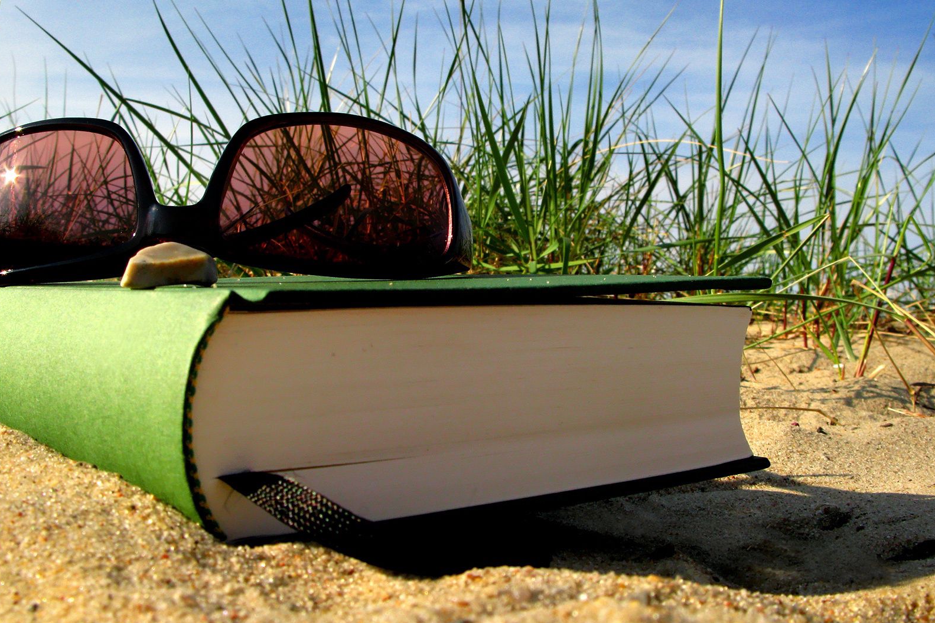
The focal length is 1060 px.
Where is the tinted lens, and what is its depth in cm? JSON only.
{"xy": [336, 202], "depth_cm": 31.0}
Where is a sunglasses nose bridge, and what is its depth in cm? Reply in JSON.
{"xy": [183, 225], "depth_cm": 27.7}
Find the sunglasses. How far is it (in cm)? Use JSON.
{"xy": [234, 217], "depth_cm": 28.7}
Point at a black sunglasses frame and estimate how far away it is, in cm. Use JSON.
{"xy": [203, 212], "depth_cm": 27.8}
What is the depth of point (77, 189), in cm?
29.5
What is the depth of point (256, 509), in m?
0.198
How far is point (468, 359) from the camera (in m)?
0.216
